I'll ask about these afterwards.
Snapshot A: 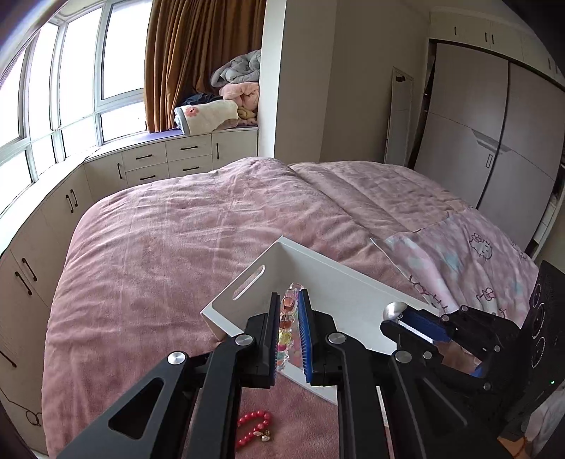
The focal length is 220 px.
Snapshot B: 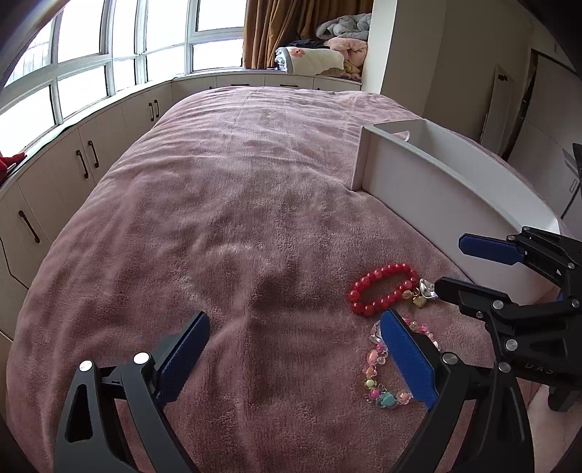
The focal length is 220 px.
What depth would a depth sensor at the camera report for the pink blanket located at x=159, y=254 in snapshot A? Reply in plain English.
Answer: The pink blanket located at x=159, y=254 in snapshot A is at a depth of 0.437 m.
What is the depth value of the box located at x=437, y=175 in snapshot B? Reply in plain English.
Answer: The box located at x=437, y=175 in snapshot B is at a depth of 0.188 m.
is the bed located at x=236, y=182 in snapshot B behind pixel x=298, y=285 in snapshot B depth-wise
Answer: yes
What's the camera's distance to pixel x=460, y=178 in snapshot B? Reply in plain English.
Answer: The image puts pixel x=460, y=178 in snapshot B at a depth of 0.163 m.
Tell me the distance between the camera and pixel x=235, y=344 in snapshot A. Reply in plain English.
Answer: Measured from the camera, pixel x=235, y=344 in snapshot A is 0.077 m away.
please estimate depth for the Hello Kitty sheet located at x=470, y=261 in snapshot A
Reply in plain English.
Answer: The distance between the camera and the Hello Kitty sheet located at x=470, y=261 in snapshot A comes out to 0.524 m.
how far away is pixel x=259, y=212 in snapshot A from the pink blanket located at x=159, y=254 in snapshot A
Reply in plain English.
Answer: The vector from the pink blanket located at x=159, y=254 in snapshot A to pixel x=259, y=212 in snapshot A has a length of 0.278 m.
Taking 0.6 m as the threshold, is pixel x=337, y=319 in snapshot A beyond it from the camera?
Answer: no
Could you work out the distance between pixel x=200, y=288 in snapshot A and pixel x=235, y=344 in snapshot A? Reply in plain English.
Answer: Pixel x=235, y=344 in snapshot A lies at a distance from pixel x=200, y=288 in snapshot A of about 0.345 m.
